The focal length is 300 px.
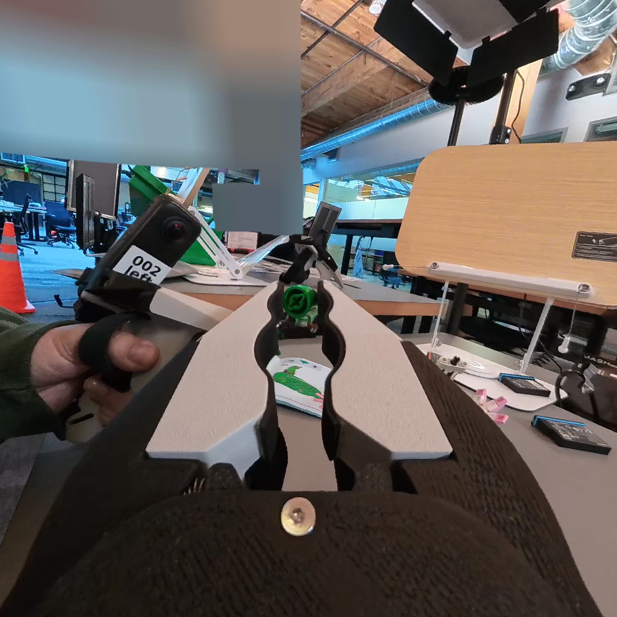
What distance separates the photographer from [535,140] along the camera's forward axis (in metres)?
3.463

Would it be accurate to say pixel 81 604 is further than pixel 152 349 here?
No

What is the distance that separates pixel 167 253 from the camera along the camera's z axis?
25.6 centimetres

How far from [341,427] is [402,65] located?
5116 millimetres

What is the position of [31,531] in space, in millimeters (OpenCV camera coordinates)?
(-153, 123, 159)

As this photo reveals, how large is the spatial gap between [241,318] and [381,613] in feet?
0.272

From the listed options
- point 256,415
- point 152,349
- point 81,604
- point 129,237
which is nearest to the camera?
point 81,604

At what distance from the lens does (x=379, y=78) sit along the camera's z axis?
14.868 feet

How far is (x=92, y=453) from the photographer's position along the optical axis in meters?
0.063

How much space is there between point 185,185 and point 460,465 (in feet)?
1.782

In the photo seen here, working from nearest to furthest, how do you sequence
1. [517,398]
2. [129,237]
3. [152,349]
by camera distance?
[152,349] → [129,237] → [517,398]

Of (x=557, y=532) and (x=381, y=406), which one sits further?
(x=381, y=406)

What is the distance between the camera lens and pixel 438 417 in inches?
2.81

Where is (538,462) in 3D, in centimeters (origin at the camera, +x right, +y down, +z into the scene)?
(22.0, 14.8, 29.1)

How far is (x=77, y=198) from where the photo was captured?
119.2cm

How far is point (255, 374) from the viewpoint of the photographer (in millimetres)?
83

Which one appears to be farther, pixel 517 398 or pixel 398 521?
pixel 517 398

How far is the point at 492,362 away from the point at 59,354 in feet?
2.063

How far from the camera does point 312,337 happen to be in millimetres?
607

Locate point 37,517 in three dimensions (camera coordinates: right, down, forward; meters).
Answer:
(-0.157, 0.121, 0.167)

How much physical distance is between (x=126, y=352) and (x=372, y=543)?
0.512 feet

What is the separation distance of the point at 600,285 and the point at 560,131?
13.507 ft

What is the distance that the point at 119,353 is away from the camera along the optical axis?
15.8 centimetres
